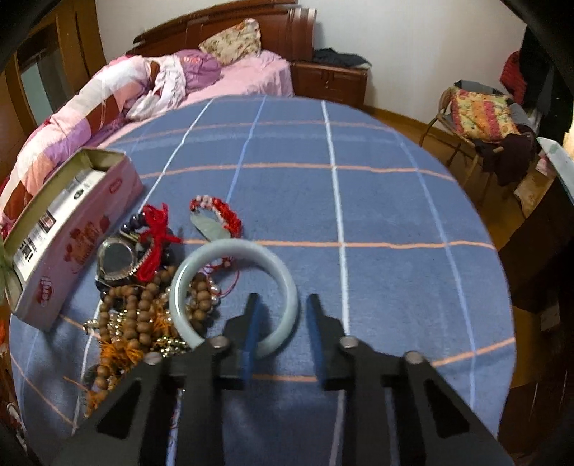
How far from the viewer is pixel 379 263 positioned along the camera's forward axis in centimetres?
14.0

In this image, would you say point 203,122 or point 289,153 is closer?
point 289,153

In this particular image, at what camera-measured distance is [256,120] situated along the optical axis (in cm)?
25.4

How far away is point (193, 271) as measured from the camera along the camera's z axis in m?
0.121

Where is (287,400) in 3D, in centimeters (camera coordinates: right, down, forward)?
(0.4, 8.4, 9.7)

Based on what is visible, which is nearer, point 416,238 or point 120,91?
point 416,238

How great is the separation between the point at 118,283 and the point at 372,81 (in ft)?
6.637

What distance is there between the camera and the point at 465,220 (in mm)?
152

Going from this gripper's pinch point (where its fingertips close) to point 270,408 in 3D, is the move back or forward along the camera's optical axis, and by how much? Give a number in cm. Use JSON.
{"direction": "back", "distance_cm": 3.4}

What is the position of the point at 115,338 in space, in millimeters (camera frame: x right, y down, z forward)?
(-94, 54, 91)

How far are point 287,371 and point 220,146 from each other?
22.9 centimetres

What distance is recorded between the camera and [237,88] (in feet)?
2.680

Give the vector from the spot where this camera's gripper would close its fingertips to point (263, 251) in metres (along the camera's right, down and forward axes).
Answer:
(-0.011, -0.033, 0.003)

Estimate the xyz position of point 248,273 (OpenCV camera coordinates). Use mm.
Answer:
(-21, 19, 143)

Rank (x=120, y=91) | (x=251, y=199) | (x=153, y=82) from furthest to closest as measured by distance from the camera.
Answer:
(x=153, y=82), (x=120, y=91), (x=251, y=199)

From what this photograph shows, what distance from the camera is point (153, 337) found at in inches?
3.95

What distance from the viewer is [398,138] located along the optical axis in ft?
0.735

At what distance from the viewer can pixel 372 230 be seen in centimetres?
15.5

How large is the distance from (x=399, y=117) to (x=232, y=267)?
206.3 cm

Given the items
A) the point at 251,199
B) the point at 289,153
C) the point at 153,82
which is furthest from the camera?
the point at 153,82

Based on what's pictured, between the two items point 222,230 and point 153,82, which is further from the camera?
point 153,82

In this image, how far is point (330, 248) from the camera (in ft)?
0.491

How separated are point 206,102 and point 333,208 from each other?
0.299 meters

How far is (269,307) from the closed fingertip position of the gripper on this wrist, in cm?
0.7

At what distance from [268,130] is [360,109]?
4.666ft

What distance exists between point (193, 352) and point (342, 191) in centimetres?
16.3

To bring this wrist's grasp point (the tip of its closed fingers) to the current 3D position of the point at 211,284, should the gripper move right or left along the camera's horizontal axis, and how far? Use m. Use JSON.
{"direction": "left", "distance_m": 0.045}
